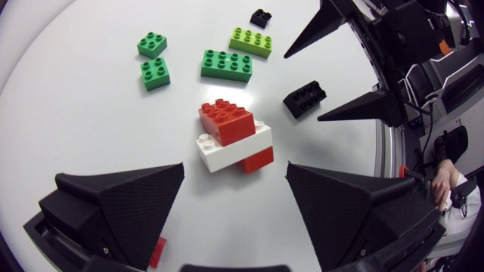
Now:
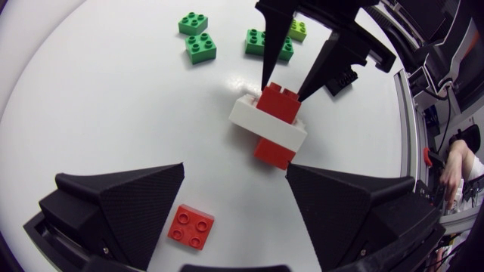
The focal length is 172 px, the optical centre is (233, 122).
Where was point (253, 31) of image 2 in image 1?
[210, 52]
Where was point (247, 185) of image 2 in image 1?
[197, 214]
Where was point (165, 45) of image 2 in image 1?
[124, 69]
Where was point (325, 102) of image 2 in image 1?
[285, 126]
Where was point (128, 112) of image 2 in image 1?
[91, 141]
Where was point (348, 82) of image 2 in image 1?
[313, 103]
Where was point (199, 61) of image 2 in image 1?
[154, 88]
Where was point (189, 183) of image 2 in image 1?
hidden
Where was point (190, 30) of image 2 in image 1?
[148, 53]
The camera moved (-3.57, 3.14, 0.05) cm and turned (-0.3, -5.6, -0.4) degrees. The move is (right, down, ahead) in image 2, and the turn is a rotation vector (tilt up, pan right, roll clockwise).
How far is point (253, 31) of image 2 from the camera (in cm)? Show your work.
Same point in image 1: (210, 52)
Lens distortion: too large to triangulate
Depth ≈ 20.9 cm
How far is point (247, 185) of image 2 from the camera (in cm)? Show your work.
Same point in image 1: (197, 214)
Lens distortion: too large to triangulate
Depth ≈ 15.6 cm
